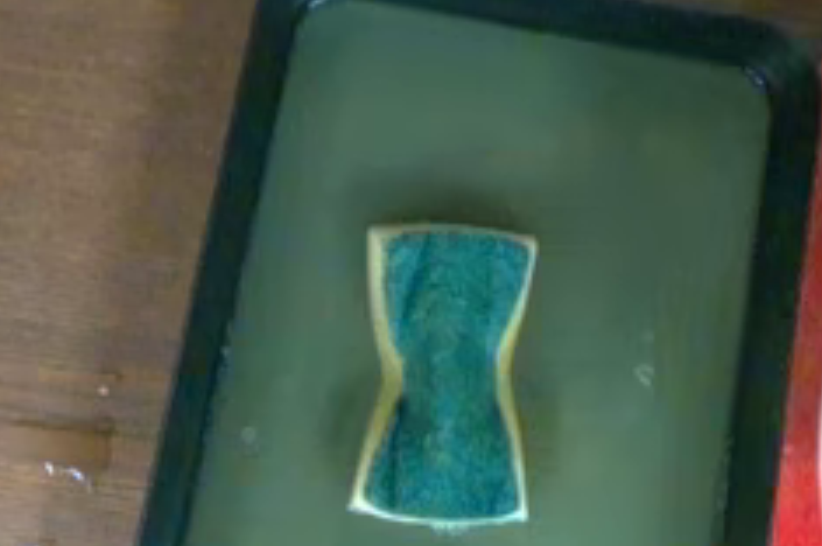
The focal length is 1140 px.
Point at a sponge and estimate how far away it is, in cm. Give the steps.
Location: (452, 271)
Opposite edges: (438, 526), (446, 225)
Size in the image = sqrt((446 - 438)^2 + (526 - 225)^2) = 301 px
Actual size: about 9.2 cm
Depth = focal length * actual size / size in the image = 1140 * 9.2 / 301 = 34.8 cm
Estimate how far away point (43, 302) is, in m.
0.381
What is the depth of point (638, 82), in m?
0.408
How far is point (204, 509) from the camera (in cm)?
36.6
